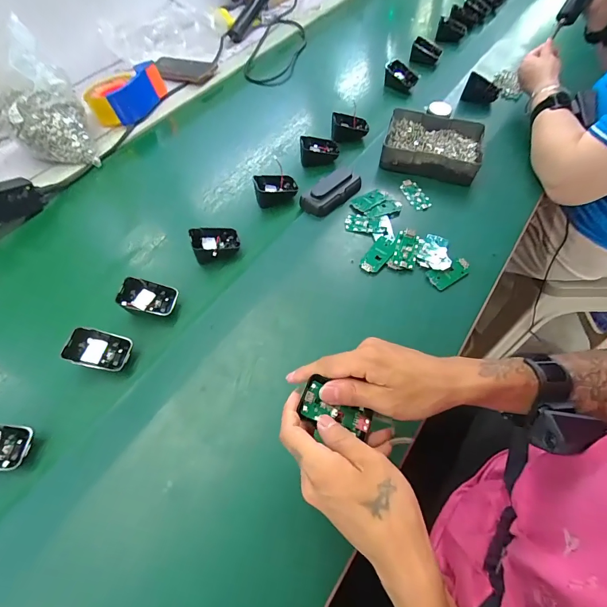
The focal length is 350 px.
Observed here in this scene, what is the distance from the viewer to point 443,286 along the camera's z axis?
0.484 m

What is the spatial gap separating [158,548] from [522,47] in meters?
1.493

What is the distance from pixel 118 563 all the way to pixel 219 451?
0.432ft

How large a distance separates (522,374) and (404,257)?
0.763 feet

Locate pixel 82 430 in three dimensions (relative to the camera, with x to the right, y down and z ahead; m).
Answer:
(-0.252, 0.144, 0.400)

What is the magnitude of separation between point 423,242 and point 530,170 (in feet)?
0.845

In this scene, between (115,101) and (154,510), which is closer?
(154,510)

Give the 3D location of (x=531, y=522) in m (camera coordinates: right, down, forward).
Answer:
(0.221, 0.212, 0.339)

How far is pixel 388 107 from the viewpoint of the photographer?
31.64 inches

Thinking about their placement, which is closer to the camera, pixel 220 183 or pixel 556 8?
pixel 220 183

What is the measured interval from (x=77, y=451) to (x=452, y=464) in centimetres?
51.2

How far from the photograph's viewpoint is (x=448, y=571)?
440 millimetres

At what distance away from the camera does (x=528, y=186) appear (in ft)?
1.905

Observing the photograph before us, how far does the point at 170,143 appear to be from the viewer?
76.9 cm

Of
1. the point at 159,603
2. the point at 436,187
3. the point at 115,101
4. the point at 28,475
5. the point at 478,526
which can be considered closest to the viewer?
the point at 159,603

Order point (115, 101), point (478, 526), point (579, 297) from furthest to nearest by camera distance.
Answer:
point (579, 297)
point (115, 101)
point (478, 526)

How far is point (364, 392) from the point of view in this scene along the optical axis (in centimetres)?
30.5

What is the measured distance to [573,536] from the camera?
0.923 feet

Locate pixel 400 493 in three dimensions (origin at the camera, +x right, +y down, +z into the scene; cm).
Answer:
(7.0, 13.6, 25.1)

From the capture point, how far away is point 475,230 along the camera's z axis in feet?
1.796

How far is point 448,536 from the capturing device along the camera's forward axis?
1.473 ft

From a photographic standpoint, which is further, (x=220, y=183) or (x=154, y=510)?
(x=220, y=183)

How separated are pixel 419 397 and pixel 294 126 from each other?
1.981 feet
